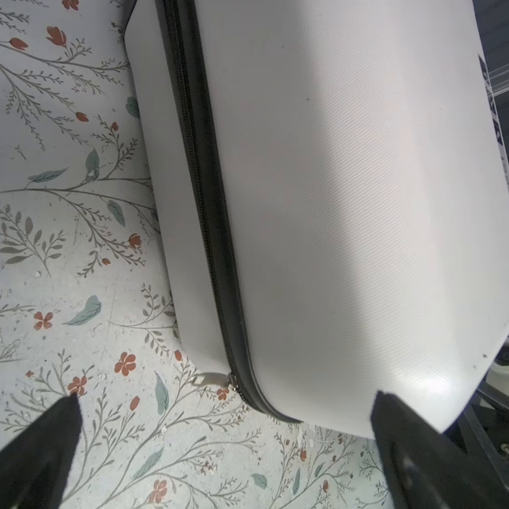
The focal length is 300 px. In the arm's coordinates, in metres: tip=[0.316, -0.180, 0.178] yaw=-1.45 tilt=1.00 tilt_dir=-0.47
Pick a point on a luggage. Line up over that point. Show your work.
Luggage: at (349, 277)
Going straight down, the gripper lands at: (69, 376)
Gap right in the image ≈ 0.056 m
Gap up in the image ≈ 0.044 m
Image right, in the arm's axes = (cos(yaw), sin(yaw)) = (cos(-1.45), sin(-1.45)) = (0.121, -0.993)
Image up, in the arm's axes = (-sin(yaw), cos(yaw)) = (0.993, 0.121)
Move = gap right × image right + gap up × image up = 0.056 × (0.121, -0.993) + 0.044 × (0.993, 0.121) = (0.050, -0.050) m
Goal = tip + move = (0.316, -0.180) + (0.050, -0.050) = (0.366, -0.230) m
Length of the move = √(0.050² + (-0.050)²) = 0.071 m
Lined up before moving (within 0.02 m)? 0.071 ≥ 0.02, so no
